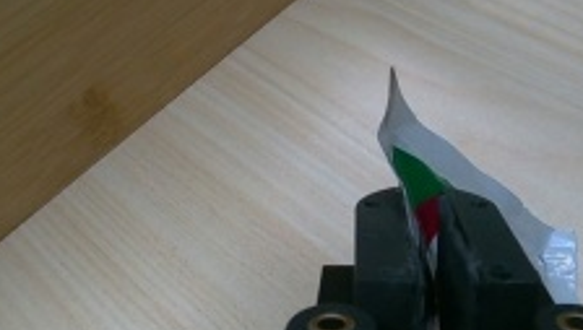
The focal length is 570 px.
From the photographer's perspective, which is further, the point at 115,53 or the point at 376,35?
the point at 376,35

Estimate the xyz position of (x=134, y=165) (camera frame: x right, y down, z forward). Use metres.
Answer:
(-0.048, 0.000, 0.183)

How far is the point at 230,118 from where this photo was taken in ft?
0.615

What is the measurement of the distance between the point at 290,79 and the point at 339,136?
30 mm

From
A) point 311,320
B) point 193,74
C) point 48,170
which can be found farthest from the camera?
point 193,74

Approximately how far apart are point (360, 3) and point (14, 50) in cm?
11.4

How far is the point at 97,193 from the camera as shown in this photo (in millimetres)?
179

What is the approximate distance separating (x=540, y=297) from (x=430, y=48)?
0.134 meters

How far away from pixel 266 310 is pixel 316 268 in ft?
0.056

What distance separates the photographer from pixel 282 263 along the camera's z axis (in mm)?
155

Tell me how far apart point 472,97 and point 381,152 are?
0.117ft

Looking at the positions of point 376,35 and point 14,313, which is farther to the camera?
point 376,35

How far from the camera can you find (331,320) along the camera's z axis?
70mm

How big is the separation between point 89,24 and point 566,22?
150 mm

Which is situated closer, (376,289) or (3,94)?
(376,289)

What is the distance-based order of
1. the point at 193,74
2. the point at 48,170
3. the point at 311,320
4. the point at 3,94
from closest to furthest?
1. the point at 311,320
2. the point at 3,94
3. the point at 48,170
4. the point at 193,74

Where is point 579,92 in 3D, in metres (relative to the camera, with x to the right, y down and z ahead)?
(0.091, -0.023, 0.169)

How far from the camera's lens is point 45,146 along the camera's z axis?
0.170 meters

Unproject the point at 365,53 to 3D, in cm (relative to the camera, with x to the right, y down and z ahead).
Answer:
(2.6, -3.8, 19.4)

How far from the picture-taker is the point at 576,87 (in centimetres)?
17.0

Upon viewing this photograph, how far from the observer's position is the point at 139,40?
17.4cm

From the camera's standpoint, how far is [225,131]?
185 millimetres

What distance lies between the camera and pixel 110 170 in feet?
0.602
